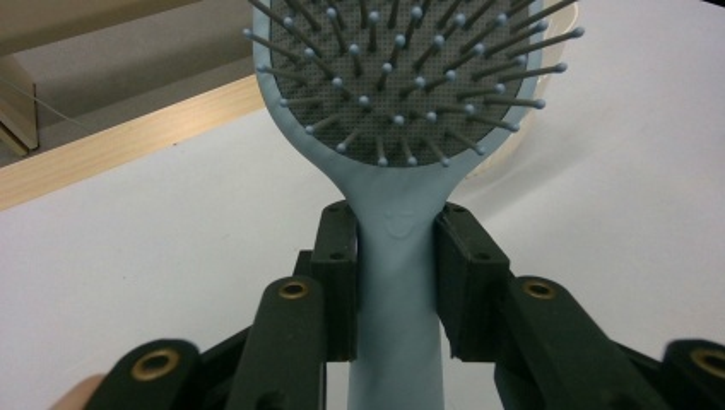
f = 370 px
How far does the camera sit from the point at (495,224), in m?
0.256

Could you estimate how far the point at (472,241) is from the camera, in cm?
8.1

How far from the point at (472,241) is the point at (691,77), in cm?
41.7

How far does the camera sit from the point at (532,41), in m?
0.079

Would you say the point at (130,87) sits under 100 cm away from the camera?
Nope.

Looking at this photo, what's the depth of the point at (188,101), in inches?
16.0

